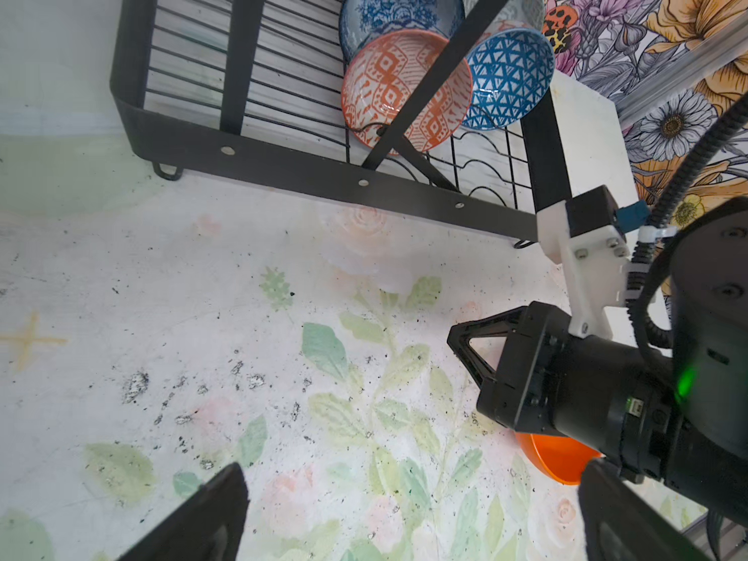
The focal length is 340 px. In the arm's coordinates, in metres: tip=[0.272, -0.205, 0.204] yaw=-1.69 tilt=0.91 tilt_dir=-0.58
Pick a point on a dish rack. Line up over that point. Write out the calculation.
Dish rack: at (227, 74)
Going straight down, the gripper lands at: (281, 442)
Gap right in the picture ≈ -0.069 m
Gap up in the picture ≈ 0.177 m
Picture right, in the arm's axes = (cos(yaw), sin(yaw)) = (cos(-1.69), sin(-1.69)) = (-0.119, -0.993)
Picture up, in the arm's axes = (-sin(yaw), cos(yaw)) = (0.993, -0.119)
Move = gap right * picture right + gap up * picture up = -0.069 * (-0.119, -0.993) + 0.177 * (0.993, -0.119) = (0.184, 0.047) m
Target = tip + move = (0.272, -0.205) + (0.184, 0.047) = (0.456, -0.158) m
Distance to move = sqrt(0.184^2 + 0.047^2) = 0.190 m
Already lined up (within 0.02 m)? 0.190 >= 0.02, so no
